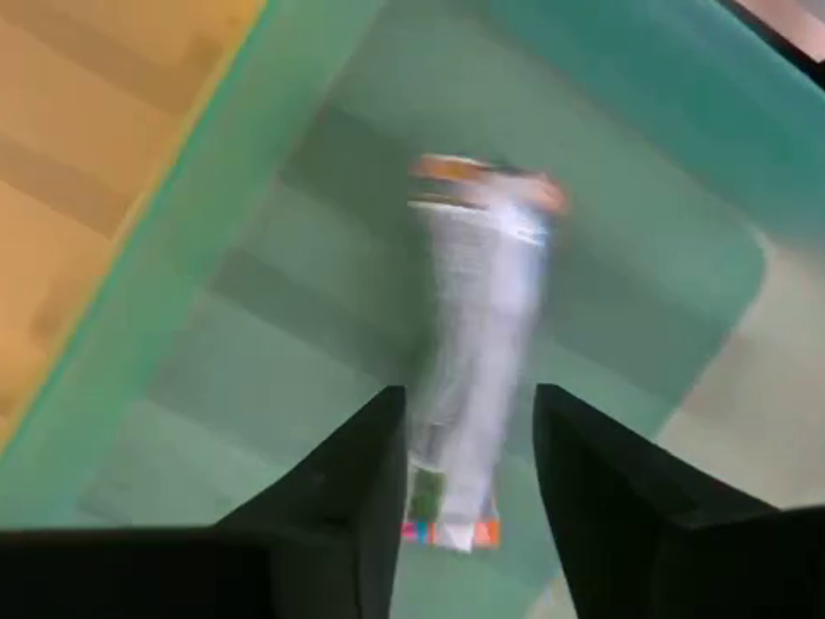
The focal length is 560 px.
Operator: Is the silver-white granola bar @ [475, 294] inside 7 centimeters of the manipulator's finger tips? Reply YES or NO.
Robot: YES
